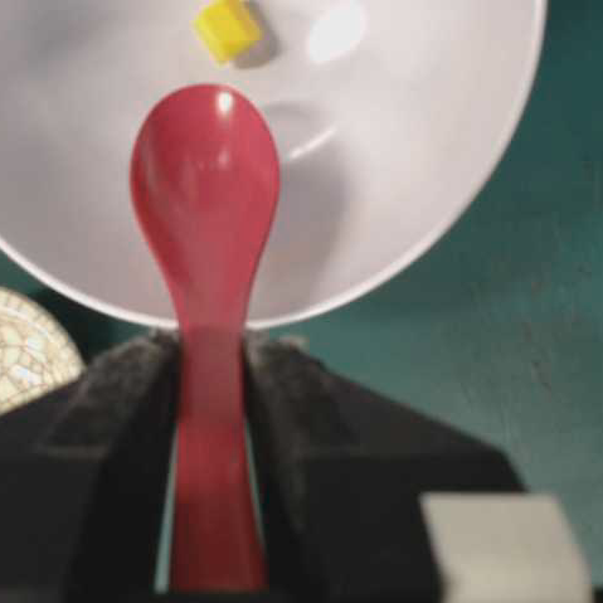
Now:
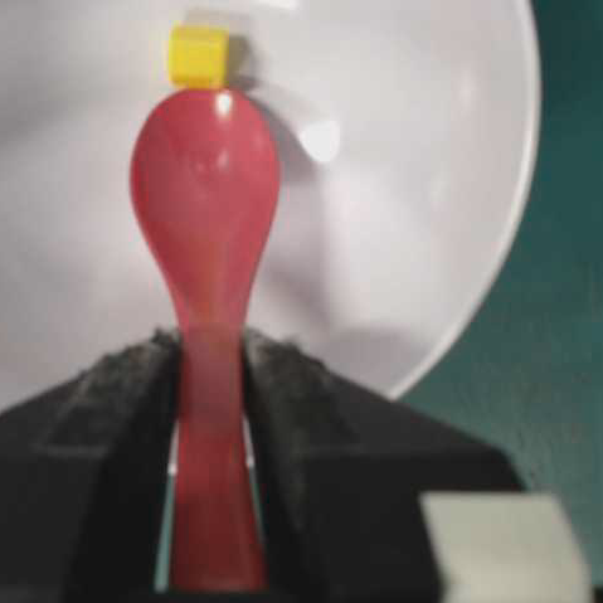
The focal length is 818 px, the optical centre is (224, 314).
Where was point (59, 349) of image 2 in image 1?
[105, 233]
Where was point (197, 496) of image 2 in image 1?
moved
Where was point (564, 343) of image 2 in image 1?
[571, 241]
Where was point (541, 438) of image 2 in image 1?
[545, 330]
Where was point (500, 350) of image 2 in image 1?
[510, 247]
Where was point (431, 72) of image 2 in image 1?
out of view
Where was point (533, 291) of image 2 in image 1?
[544, 191]
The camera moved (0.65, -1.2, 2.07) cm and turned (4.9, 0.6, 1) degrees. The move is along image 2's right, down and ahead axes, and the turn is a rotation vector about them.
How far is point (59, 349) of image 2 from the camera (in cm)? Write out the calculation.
Match in image 1: (105, 233)
Lens distortion: small
Without the rotation = (105, 233) rotated by (-4.9, -0.6, -1) degrees = (96, 305)
Parallax in y = 305 − 349 = -44 px
Pixels from centre = 305 − 314 = -9 px
Depth = (focal length × move down − pixels from centre × move ahead) / parallax = (818 × (-1.2) − (-9) × 2.07) / (-44) = (-981.6 − (-18.63)) / (-44) = -962.97 / (-44) = 21.9 cm
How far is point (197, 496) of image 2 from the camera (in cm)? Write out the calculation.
Match in image 1: it moved, so can't triangulate
Depth ≈ 14.6 cm
